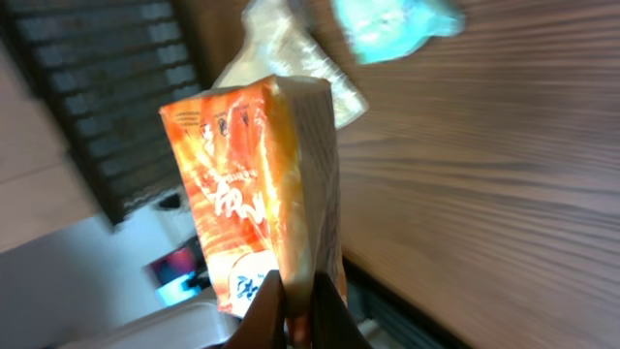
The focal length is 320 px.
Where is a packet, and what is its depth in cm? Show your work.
Pixel: (257, 112)
Opposite edges: (242, 87), (295, 315)
Span in pixels = sqrt((295 - 242)**2 + (315 - 87)**2) = 234 px
True span ~ 6.2 cm
Depth = focal length * true span / span in pixels = 320 * 6.2 / 234 = 8.5 cm
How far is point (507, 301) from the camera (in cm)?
23.5
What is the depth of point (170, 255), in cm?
267.8
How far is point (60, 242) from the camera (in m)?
2.61
